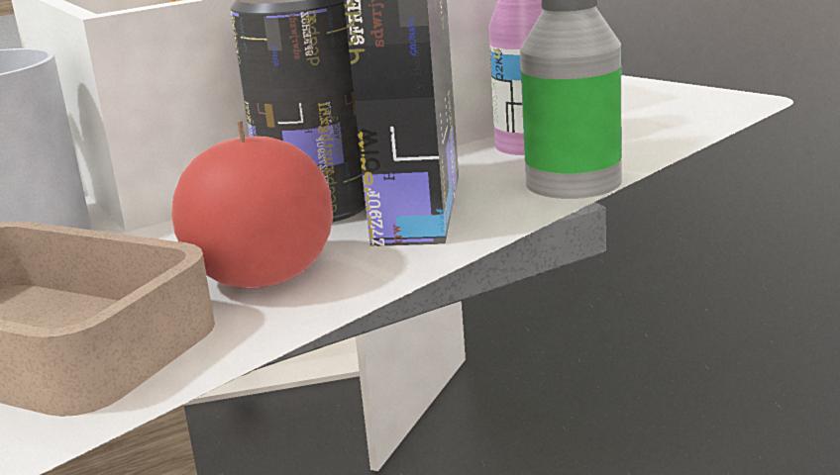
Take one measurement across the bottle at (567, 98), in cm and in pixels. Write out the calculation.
Actual span ≈ 5.4 cm
Opposite edges: (522, 100), (621, 97)
Span in pixels = sqrt((621 - 522)^2 + (100 - 97)^2) = 99 px
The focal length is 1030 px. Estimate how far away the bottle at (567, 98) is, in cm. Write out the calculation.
Distance = focal length * actual span / span in pixels = 1030 * 5.4 / 99 = 56.2 cm
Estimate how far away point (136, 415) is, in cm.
39.5
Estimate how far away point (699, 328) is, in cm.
213.0
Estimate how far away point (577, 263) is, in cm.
247.6
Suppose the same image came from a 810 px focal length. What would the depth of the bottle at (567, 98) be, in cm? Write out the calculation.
Distance = focal length * actual span / span in pixels = 810 * 5.4 / 99 = 44.2 cm
